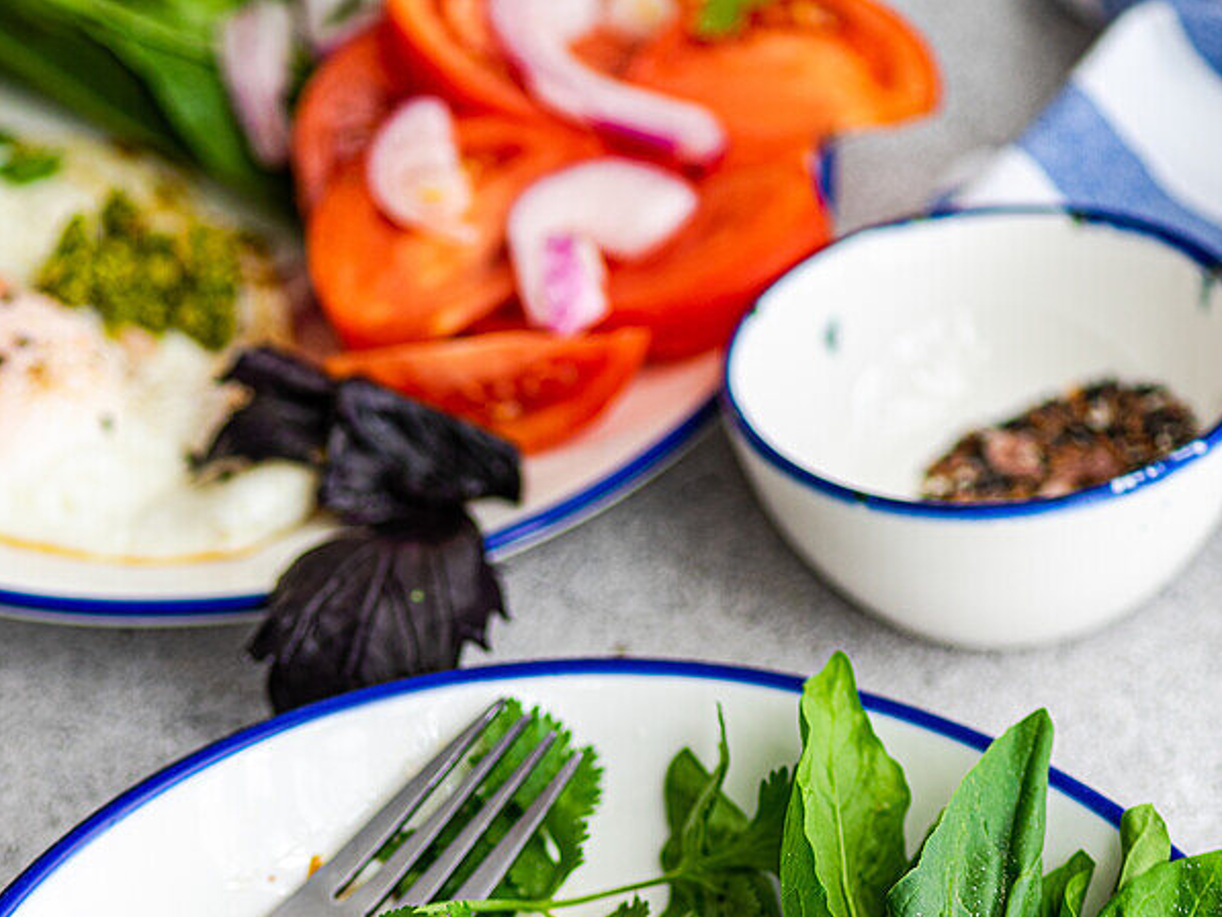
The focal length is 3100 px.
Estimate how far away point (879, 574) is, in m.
0.609
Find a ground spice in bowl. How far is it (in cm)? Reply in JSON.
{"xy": [1063, 445], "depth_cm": 64.5}
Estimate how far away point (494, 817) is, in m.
0.545
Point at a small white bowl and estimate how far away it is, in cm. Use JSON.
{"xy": [973, 365], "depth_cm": 66.5}
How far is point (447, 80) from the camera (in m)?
0.694
